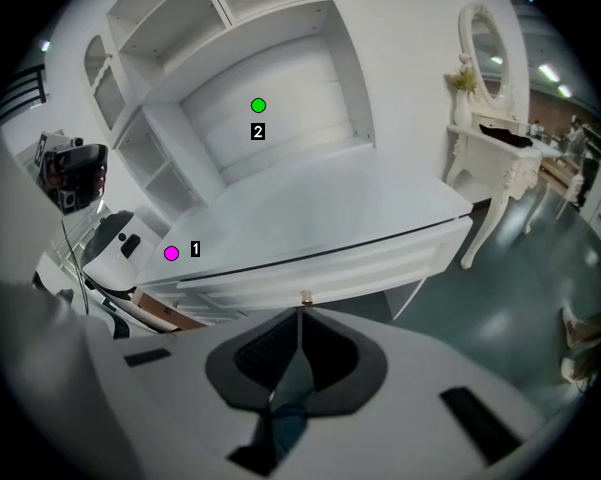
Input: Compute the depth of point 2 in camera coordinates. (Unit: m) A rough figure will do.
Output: 0.47m
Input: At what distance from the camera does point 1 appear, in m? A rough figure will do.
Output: 0.40m
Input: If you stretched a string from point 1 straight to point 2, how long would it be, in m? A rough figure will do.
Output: 0.68m
